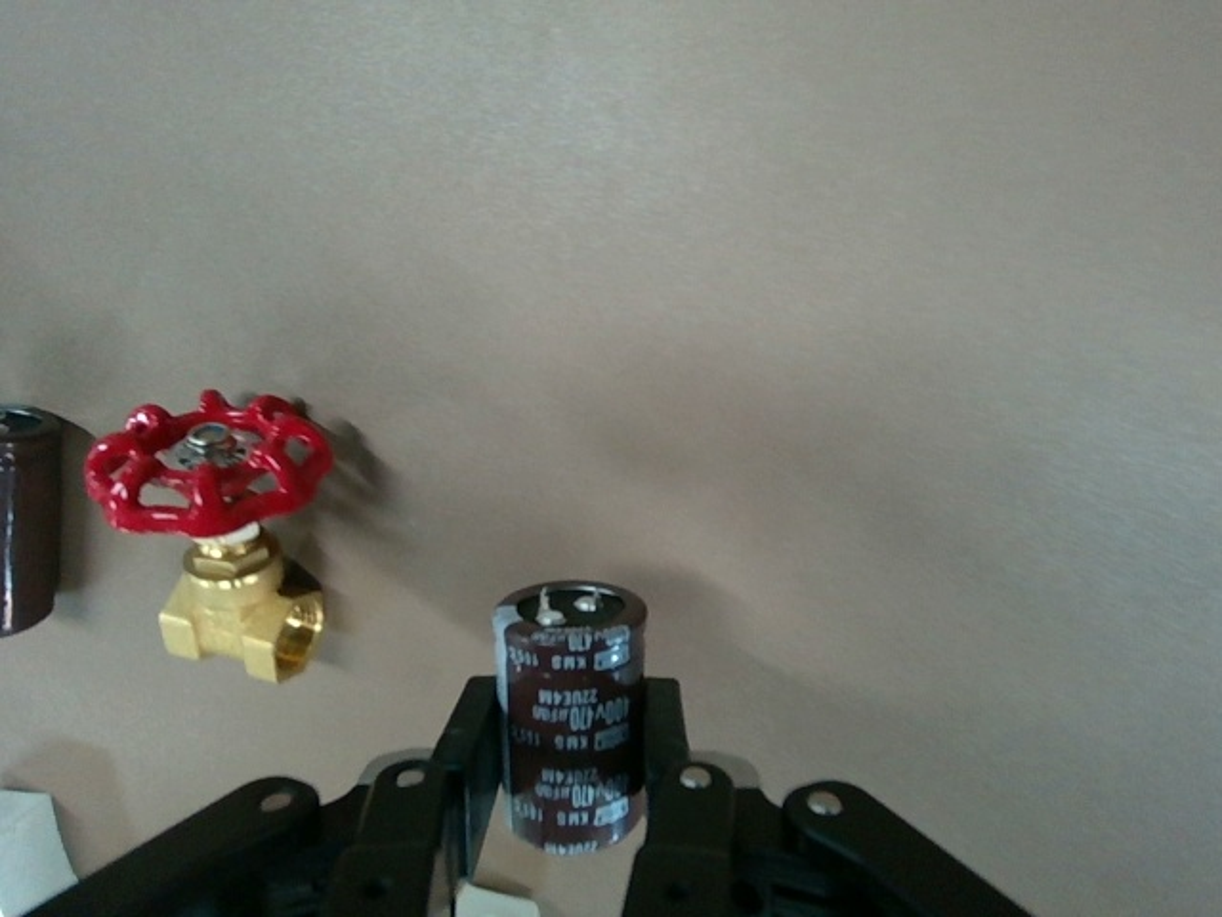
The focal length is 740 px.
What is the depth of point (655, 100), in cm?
16.4
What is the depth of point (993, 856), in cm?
19.3
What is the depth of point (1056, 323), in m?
0.159
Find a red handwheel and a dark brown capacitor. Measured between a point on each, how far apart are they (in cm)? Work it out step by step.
Red handwheel: at (212, 518), depth ≈ 15.8 cm
Dark brown capacitor: at (569, 717), depth ≈ 14.1 cm
Offset across the image ≈ 8.6 cm
Depth offset = 15.8 − 14.1 = 1.7 cm
Total distance = √(offset across the image² + depth offset²) = √(8.6² + 1.7²) = 8.8 cm
